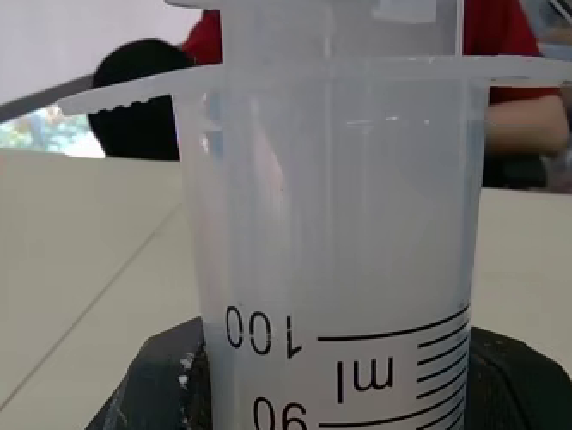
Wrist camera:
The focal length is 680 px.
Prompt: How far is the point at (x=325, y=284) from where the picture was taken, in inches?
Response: 2.8 in

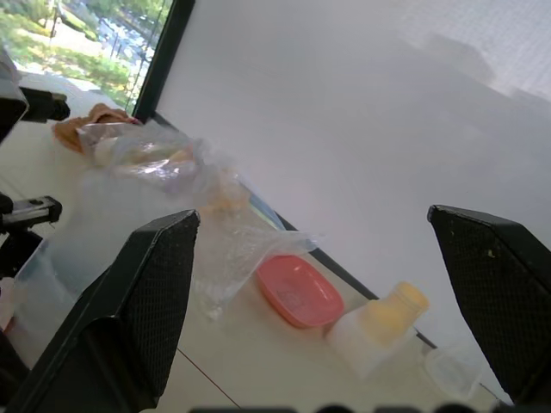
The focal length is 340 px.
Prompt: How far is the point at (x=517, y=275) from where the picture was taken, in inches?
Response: 2.6 in

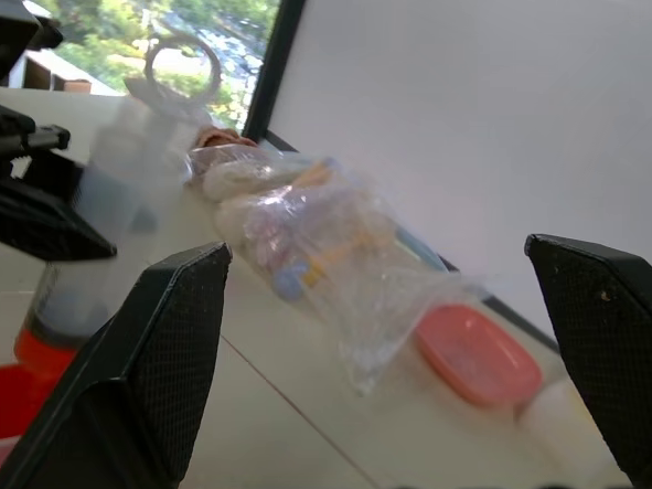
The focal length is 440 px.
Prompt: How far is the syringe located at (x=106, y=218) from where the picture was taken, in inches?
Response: 7.8 in

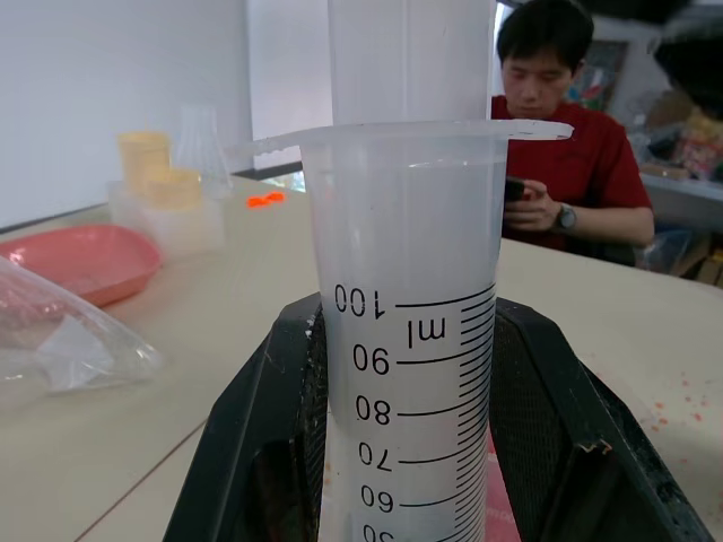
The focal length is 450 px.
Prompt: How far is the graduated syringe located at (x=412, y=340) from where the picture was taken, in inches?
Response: 2.9 in

